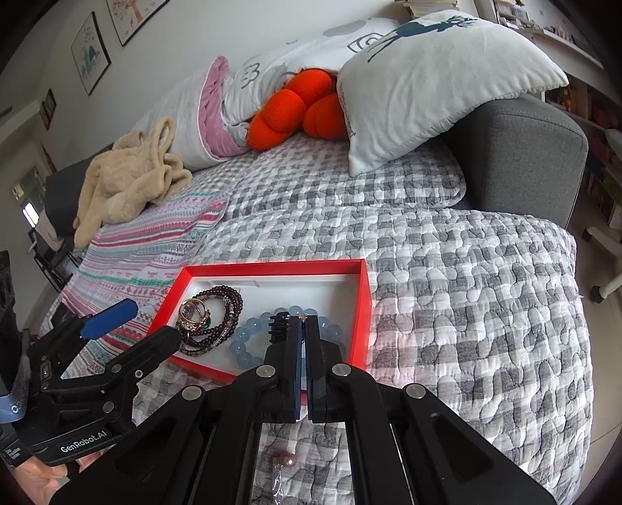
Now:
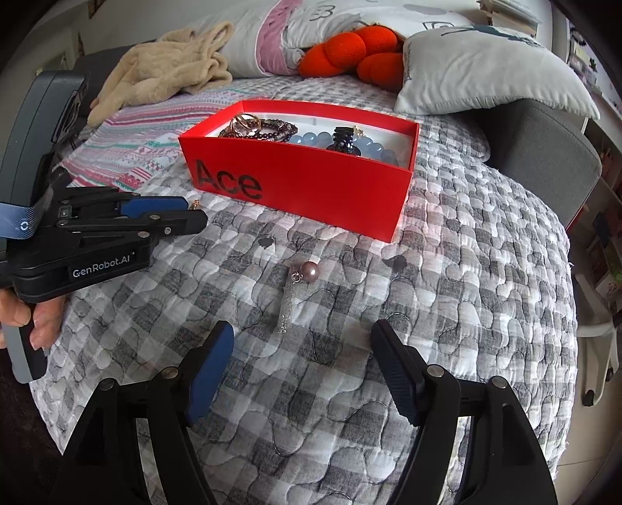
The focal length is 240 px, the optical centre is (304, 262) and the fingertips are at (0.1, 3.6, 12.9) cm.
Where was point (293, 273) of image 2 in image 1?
[275, 463]
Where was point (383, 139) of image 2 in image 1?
[327, 296]
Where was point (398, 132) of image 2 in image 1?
[343, 274]
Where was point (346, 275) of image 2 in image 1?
[320, 454]
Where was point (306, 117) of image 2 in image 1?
[248, 280]
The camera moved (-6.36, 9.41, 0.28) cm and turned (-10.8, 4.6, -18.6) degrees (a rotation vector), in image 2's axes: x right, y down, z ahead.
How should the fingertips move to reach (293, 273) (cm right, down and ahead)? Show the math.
Match in image 1: (275, 463)
Lens distortion: too large to triangulate
Depth ≈ 14.3 cm
Right of the camera = (x - centre x) × depth / focal length = (293 - 304) × 14.3 / 240 = -0.7 cm
Down from the camera = (y - centre y) × depth / focal length = (273 - 262) × 14.3 / 240 = 0.7 cm
Offset = (right, down, depth) - fingertips = (-0.7, 0.7, 14.3) - (0.1, 3.6, 12.9) = (-0.8, -2.9, 1.4) cm
Between the fingers? no
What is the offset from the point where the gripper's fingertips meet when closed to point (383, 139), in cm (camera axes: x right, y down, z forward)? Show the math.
Match in image 1: (327, 296)
Lens distortion: too large to triangulate
Depth ≈ 16.8 cm
Right of the camera ≈ 6.4 cm
Down from the camera ≈ -10.0 cm
Offset = (right, down, depth) - fingertips = (6.4, -10.0, 16.8) - (0.1, 3.6, 12.9) = (6.3, -13.6, 3.9) cm
Between the fingers? no
